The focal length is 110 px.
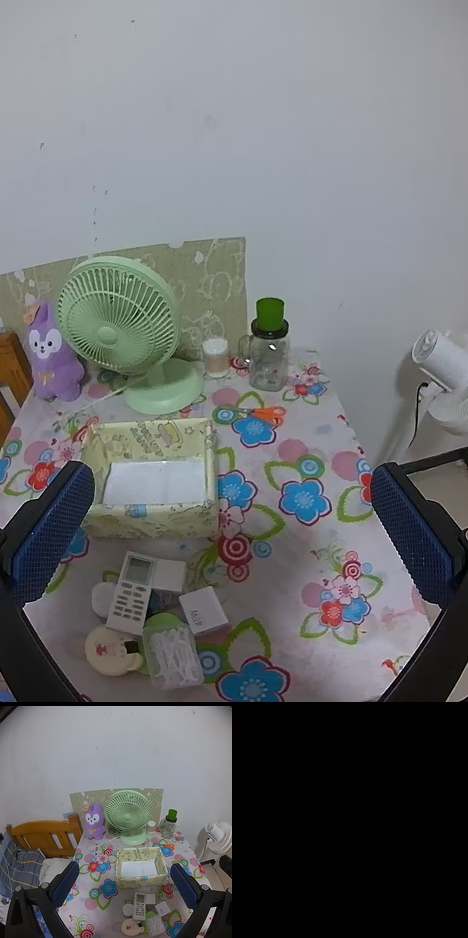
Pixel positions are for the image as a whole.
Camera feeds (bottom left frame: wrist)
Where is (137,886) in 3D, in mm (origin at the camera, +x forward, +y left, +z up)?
(383, -83, -259)

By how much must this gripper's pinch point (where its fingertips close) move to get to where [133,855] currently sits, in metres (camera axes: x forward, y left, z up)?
(0.365, -0.070, -0.113)

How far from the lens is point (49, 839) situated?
82.4 cm

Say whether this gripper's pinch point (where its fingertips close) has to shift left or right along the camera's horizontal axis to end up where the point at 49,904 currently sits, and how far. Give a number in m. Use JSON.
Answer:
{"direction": "left", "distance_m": 0.054}

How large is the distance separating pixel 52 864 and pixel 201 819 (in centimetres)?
118.9

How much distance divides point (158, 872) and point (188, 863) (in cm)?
20.1

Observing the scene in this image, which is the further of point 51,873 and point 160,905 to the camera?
point 51,873

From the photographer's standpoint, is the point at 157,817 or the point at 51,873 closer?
the point at 51,873

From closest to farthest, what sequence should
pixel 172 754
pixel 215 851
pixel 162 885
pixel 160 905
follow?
pixel 160 905, pixel 162 885, pixel 172 754, pixel 215 851

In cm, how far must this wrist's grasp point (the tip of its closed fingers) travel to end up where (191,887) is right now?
8.4

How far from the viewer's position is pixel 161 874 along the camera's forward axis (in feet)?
1.126

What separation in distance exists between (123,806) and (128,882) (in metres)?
0.306

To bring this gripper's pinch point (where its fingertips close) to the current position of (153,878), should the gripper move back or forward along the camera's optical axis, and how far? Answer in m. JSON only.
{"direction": "forward", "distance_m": 0.218}

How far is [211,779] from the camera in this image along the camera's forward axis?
0.539 metres

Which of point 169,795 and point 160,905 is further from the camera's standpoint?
point 169,795

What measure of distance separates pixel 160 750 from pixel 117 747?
0.246 metres

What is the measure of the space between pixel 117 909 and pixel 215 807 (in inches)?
40.59

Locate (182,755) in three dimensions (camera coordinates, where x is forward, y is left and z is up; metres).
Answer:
(0.493, -0.391, 0.424)

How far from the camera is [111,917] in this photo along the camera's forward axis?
296 mm

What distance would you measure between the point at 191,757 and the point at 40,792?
1044mm

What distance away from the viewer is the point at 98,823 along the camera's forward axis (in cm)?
66.1

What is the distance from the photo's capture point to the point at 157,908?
0.289 metres

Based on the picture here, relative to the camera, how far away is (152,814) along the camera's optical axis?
2.371ft

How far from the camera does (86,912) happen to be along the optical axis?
313 millimetres

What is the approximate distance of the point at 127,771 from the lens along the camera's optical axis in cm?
58.4

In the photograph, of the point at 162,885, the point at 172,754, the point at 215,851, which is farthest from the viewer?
the point at 215,851

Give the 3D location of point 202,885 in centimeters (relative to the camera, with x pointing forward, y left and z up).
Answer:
(5.5, -6.8, -4.9)
